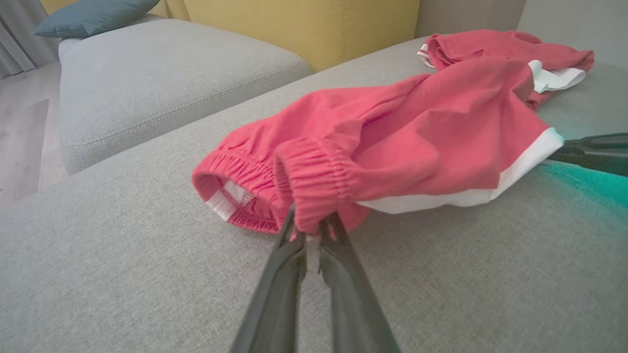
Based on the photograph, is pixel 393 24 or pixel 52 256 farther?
pixel 393 24

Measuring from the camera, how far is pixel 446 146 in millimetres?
157

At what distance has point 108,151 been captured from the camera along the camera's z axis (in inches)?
16.85

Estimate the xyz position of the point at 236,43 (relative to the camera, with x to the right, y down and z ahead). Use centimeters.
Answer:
(-21.9, -38.0, 72.1)

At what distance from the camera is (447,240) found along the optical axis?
0.171 meters

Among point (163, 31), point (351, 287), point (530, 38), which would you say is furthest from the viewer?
point (163, 31)

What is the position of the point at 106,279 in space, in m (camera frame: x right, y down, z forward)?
(-0.144, 0.071, 0.165)

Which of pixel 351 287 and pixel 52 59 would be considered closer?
pixel 351 287

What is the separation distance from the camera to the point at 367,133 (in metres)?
0.144

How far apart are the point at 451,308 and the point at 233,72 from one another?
1.882 ft

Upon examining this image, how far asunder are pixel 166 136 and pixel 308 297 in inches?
11.31

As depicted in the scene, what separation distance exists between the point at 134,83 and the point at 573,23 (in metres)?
1.133

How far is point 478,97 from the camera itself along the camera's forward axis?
0.622ft

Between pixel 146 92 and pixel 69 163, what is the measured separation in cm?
18.9

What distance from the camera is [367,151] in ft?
0.437

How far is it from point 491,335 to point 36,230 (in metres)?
0.363

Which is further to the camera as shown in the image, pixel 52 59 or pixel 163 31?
pixel 52 59

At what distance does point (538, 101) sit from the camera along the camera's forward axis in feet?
0.894

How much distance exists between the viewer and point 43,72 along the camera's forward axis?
2.193m

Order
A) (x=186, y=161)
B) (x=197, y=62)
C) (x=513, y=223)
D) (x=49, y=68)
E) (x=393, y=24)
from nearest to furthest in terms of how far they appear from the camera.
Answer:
(x=513, y=223), (x=186, y=161), (x=197, y=62), (x=393, y=24), (x=49, y=68)

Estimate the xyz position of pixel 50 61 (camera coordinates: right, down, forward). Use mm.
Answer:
(-2725, -1199, 2464)

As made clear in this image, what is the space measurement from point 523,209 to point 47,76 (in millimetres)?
3211

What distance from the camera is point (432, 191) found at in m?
0.129
